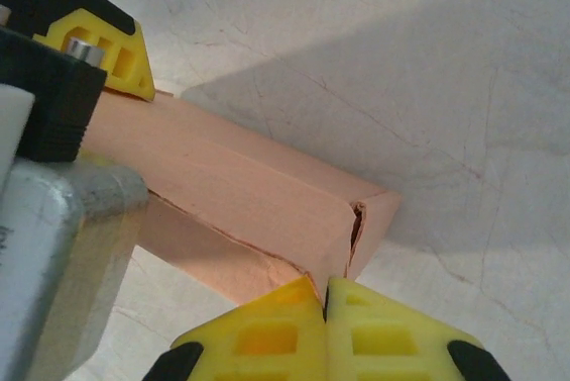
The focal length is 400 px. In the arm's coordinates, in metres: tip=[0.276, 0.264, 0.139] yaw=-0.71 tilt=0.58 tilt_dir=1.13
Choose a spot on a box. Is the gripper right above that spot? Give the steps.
Box: at (249, 214)
Going straight down, the gripper lands at: (363, 238)
Gap right in the picture ~ -0.022 m
Gap up in the picture ~ 0.019 m
Picture right, in the arm's axes = (cos(yaw), sin(yaw)) = (cos(-0.71), sin(-0.71)) = (0.758, -0.652)
Picture up, in the arm's axes = (-sin(yaw), cos(yaw)) = (0.652, 0.758)
Move = gap right * picture right + gap up * picture up = -0.022 * (0.758, -0.652) + 0.019 * (0.652, 0.758) = (-0.004, 0.029) m
Target = tip + move = (0.276, 0.264) + (-0.004, 0.029) = (0.272, 0.293) m
Distance to move = sqrt((-0.004)**2 + 0.029**2) = 0.029 m
Lined up (within 0.02 m)? 0.029 >= 0.02, so no
